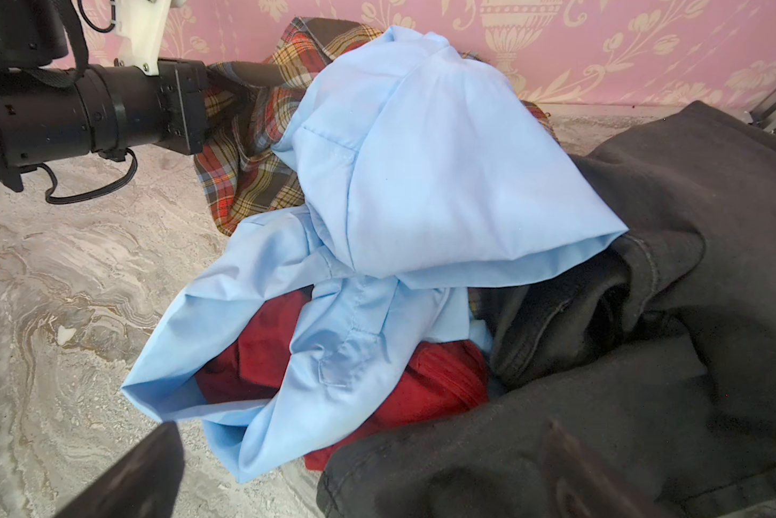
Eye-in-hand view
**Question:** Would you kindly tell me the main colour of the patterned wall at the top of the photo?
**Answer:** The patterned wall is mainly pink.

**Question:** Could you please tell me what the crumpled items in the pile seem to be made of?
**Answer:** Fabric

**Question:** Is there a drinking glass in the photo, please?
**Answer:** No, there is no drinking glass in view.

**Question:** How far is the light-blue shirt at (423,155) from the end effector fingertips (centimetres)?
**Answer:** 16.4 centimeters away.

